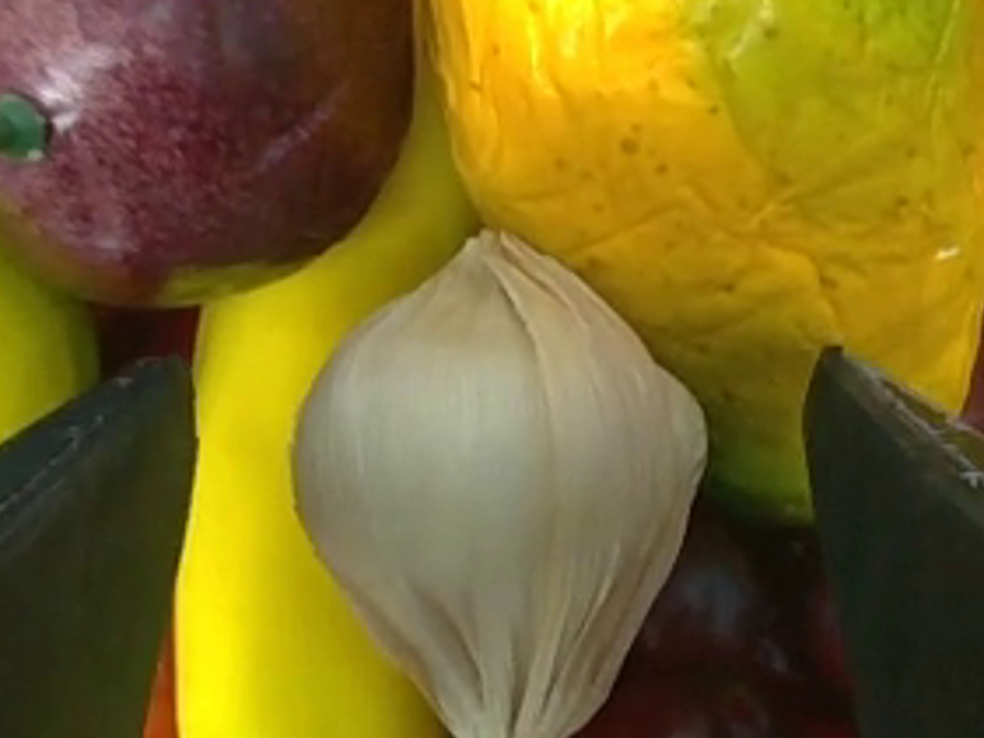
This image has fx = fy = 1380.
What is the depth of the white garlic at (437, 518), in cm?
14.1
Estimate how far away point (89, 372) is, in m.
0.170
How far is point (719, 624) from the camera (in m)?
0.163
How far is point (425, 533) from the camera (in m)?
0.129
